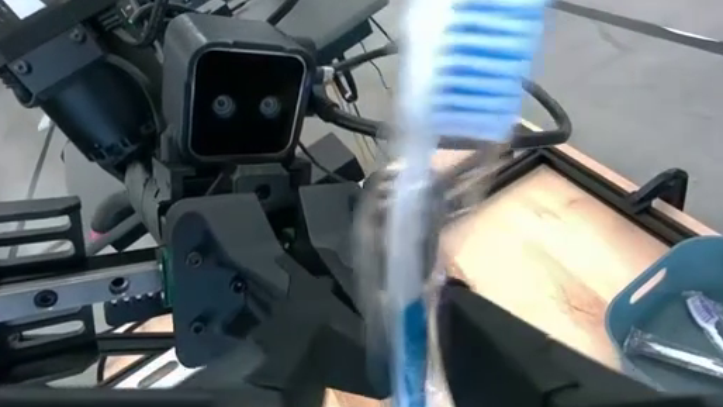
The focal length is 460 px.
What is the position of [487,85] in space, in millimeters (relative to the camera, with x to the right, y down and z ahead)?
(17, -16, 64)

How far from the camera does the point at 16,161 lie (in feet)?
11.754

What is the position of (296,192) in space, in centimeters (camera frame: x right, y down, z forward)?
(-2.6, -0.4, 18.1)

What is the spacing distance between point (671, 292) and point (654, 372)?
78mm

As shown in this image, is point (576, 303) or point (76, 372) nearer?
point (76, 372)

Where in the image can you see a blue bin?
(722, 268)

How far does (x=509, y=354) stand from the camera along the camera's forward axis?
0.069 metres

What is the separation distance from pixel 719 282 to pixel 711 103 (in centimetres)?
163.5

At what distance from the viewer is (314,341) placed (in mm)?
75

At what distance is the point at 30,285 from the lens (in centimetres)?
12.9

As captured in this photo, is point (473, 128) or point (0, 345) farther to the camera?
point (0, 345)

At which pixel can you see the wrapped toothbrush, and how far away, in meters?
[419,245], 0.076 meters

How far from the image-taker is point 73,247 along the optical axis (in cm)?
14.3

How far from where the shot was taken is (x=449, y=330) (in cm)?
9.4

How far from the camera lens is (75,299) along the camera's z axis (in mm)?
135

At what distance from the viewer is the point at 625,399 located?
5.4 cm

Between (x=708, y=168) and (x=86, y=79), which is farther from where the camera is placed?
(x=708, y=168)

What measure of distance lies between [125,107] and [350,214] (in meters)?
0.125

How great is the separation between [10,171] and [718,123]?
14.459 ft
